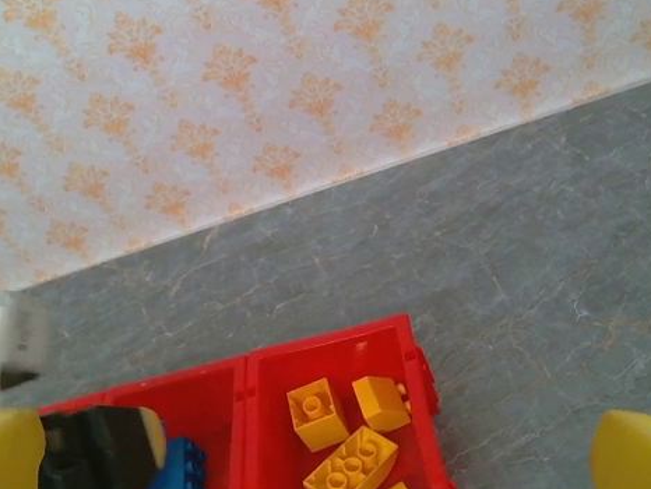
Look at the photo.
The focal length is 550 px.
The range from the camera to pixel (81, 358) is 0.574 m.
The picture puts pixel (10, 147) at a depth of 0.590 m.
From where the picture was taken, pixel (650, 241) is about 0.442 m away.
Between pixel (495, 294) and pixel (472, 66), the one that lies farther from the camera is pixel (472, 66).
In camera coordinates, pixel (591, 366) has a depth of 0.390 m.
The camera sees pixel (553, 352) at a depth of 0.407 m.
